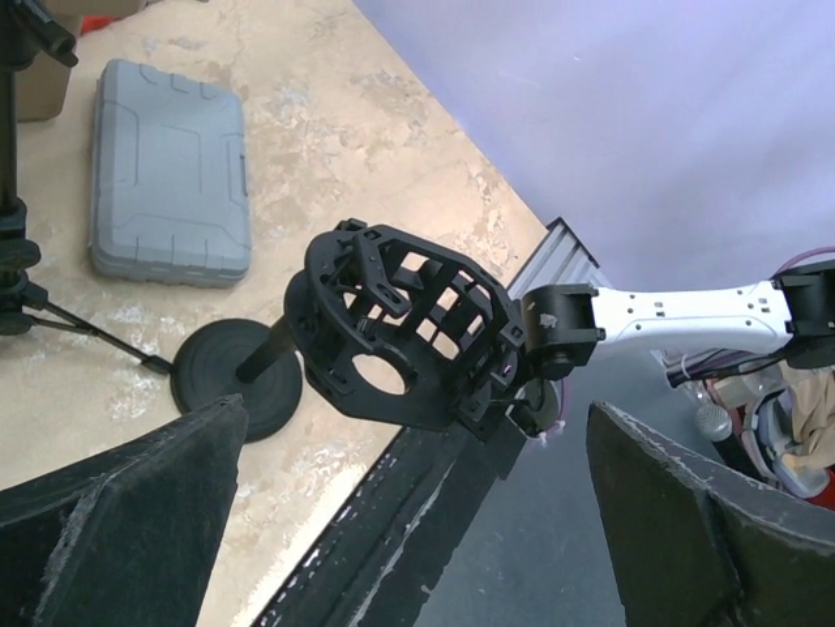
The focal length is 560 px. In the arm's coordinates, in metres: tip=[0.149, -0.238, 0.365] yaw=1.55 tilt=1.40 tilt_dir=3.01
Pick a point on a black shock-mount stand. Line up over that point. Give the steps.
Black shock-mount stand: pixel (394, 301)
Spot straight below the gripper: (162, 554)
Error right in the picture ≈ 0.011 m
Error up in the picture ≈ 0.055 m
Picture right, in the arm's axes = (cos(yaw), sin(yaw)) = (cos(1.55), sin(1.55)) = (0.021, 1.000)
Picture up, in the arm's axes = (-sin(yaw), cos(yaw)) = (-1.000, 0.021)
Move = error right · picture right + error up · picture up = 0.011 · (0.021, 1.000) + 0.055 · (-1.000, 0.021) = (-0.055, 0.012) m
New position = tip + move = (0.149, -0.238) + (-0.055, 0.012) = (0.094, -0.226) m
Distance to move = √((-0.055)² + 0.012²) = 0.056 m
Lined up to begin with (within 0.02 m)? 0.056 ≥ 0.02, so no
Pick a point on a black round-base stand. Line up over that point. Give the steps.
Black round-base stand: pixel (217, 349)
Spot straight below the gripper: (162, 554)
Error right in the picture ≈ 0.004 m
Error up in the picture ≈ 0.160 m
Picture right, in the arm's axes = (cos(yaw), sin(yaw)) = (cos(1.55), sin(1.55)) = (0.021, 1.000)
Picture up, in the arm's axes = (-sin(yaw), cos(yaw)) = (-1.000, 0.021)
Move = error right · picture right + error up · picture up = 0.004 · (0.021, 1.000) + 0.160 · (-1.000, 0.021) = (-0.160, 0.007) m
New position = tip + move = (0.149, -0.238) + (-0.160, 0.007) = (-0.011, -0.231) m
Distance to move = √((-0.160)² + 0.007²) = 0.160 m
Lined up to begin with (within 0.02 m)? 0.160 ≥ 0.02, so no
